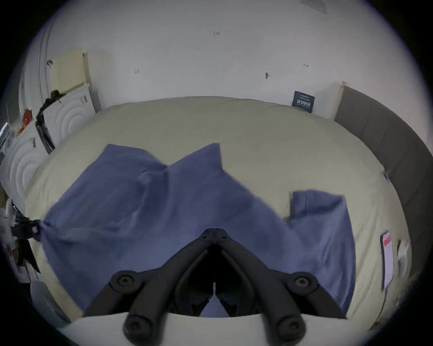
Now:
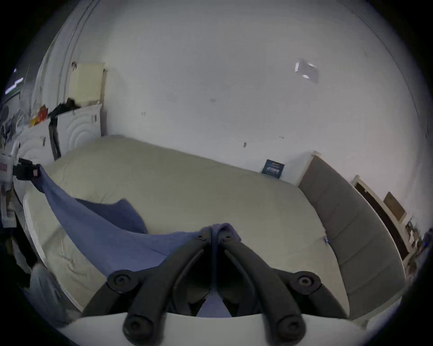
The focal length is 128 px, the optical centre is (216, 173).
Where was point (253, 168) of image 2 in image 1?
[282, 101]
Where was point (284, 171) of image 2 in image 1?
[316, 104]
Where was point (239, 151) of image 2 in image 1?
[261, 83]
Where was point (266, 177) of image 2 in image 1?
[298, 112]
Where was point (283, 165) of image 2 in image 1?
[313, 98]
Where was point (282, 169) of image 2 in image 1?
[313, 102]
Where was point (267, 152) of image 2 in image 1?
[293, 84]
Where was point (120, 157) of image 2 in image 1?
[115, 119]
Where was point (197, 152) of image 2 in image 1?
[208, 93]
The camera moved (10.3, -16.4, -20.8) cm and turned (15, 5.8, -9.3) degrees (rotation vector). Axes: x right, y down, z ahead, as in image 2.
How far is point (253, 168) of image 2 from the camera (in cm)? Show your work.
Same point in image 1: (282, 101)
Lens distortion: too large to triangulate
Depth by eye ≈ 110.2 cm
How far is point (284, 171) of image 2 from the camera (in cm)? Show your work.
Same point in image 1: (316, 104)
Lens distortion: too large to triangulate
Depth by eye ≈ 106.5 cm
